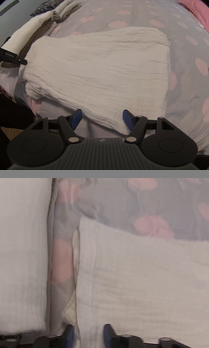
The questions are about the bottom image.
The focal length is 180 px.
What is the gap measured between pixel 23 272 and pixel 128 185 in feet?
1.040

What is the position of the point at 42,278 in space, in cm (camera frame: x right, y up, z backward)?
(-5.0, -1.2, -13.9)

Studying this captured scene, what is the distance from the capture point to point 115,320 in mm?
167

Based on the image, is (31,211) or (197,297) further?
(197,297)

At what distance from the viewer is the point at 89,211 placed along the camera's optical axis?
30.8 centimetres

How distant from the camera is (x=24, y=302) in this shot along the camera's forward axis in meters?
0.121

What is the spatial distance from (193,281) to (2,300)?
221 millimetres

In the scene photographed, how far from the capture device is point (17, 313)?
115 mm

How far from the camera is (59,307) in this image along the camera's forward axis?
0.723 feet

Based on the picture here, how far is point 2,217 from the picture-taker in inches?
5.07

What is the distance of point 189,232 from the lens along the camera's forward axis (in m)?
0.321

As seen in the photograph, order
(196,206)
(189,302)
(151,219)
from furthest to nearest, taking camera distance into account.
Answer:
(196,206) > (151,219) > (189,302)

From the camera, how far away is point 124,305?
0.176m

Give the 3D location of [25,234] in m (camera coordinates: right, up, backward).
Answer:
(-0.063, 0.024, -0.135)

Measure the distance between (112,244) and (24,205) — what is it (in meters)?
0.100

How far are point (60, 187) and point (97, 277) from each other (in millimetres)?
241

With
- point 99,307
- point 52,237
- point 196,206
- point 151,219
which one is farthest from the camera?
point 196,206

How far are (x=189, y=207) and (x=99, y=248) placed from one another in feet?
0.933

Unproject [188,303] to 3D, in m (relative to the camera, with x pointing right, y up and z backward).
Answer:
(0.104, -0.047, -0.201)

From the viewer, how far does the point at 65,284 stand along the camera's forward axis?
9.34 inches

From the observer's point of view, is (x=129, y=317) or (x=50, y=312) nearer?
(x=129, y=317)

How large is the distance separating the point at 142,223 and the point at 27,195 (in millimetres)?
213
